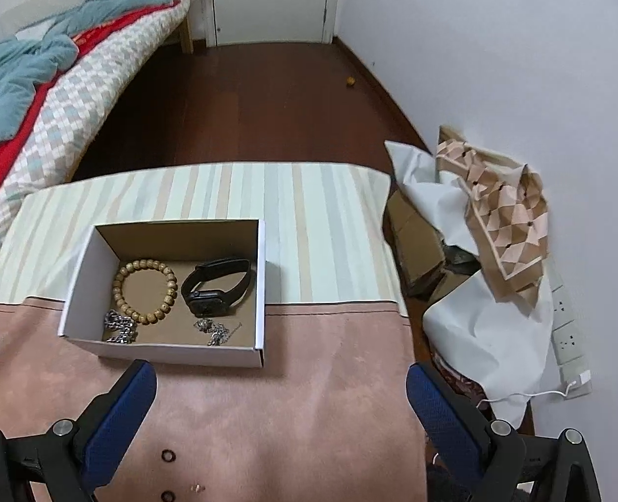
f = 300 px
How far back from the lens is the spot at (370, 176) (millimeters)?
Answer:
It's roughly 445 millimeters from the lens.
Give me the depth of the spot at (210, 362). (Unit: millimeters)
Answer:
It's roughly 238 millimeters from the lens.
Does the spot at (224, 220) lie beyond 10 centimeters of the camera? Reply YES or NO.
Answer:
YES
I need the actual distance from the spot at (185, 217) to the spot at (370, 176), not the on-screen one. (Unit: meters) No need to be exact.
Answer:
They're about 0.27 meters apart.
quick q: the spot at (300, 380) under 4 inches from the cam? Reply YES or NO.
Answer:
NO
